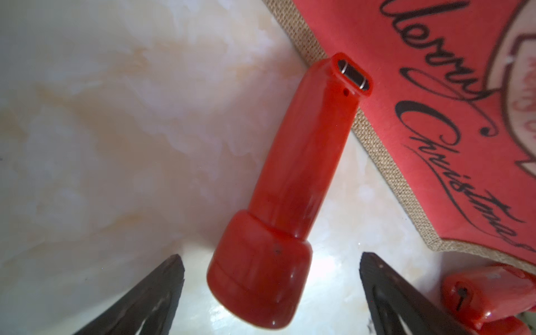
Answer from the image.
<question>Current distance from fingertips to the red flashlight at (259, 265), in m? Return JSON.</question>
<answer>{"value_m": 0.020}</answer>
